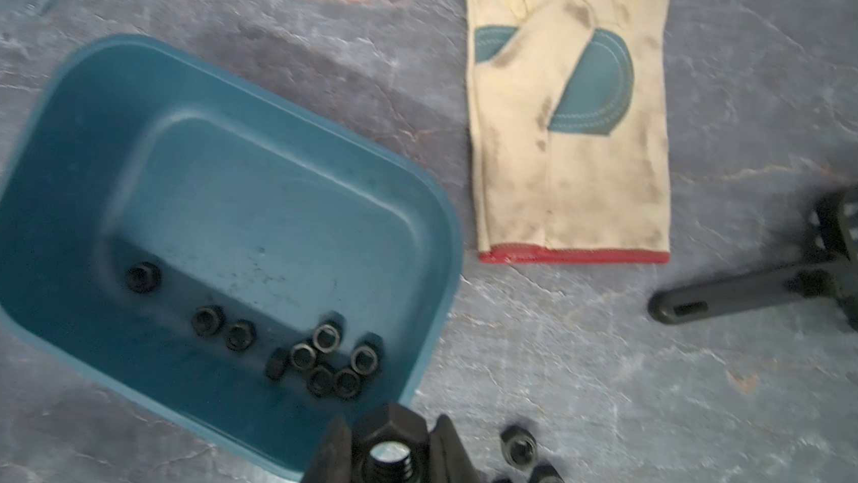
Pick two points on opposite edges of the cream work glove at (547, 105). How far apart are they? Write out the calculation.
Physical span ≈ 12.9 cm
Opposite edges: (469, 105), (665, 105)
Span in pixels = 665 − 469 = 196 px
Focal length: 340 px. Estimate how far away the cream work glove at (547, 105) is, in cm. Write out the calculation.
Distance from the camera = focal length × physical span / span in pixels = 340 × 12.9 / 196 = 22.4 cm
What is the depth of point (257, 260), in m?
0.237
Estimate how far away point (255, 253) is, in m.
0.237
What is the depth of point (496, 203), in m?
0.225
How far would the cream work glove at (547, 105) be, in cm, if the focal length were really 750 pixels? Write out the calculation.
Distance from the camera = focal length × physical span / span in pixels = 750 × 12.9 / 196 = 49.4 cm
